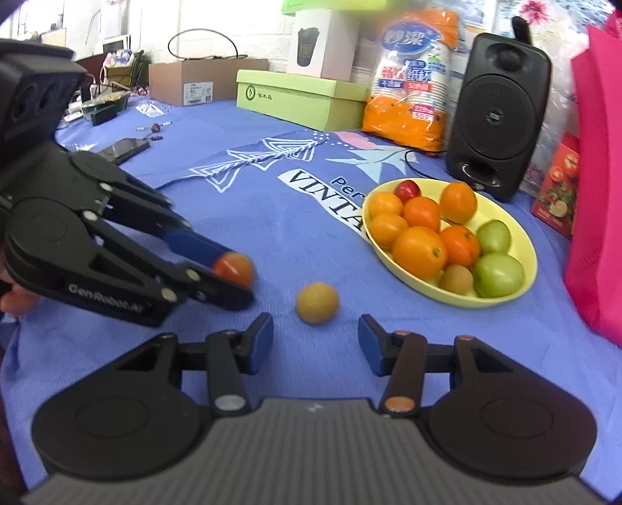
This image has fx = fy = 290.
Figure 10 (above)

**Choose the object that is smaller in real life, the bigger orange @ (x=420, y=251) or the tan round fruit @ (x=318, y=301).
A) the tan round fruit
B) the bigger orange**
A)

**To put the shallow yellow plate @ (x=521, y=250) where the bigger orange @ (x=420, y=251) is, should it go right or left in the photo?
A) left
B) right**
A)

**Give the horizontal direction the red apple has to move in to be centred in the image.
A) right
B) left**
B)

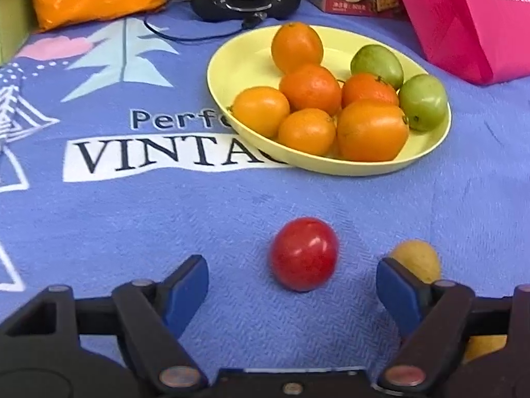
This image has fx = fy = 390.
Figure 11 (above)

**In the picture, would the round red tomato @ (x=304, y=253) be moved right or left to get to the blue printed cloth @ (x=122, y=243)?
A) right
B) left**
B)

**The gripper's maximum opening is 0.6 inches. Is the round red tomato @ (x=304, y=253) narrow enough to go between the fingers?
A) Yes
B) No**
B)

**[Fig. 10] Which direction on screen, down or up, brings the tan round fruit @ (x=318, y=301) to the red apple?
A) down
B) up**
B)

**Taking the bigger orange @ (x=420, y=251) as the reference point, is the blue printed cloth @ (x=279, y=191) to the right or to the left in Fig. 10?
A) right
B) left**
B)

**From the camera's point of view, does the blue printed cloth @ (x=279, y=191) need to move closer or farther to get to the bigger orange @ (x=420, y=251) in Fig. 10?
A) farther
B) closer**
B)

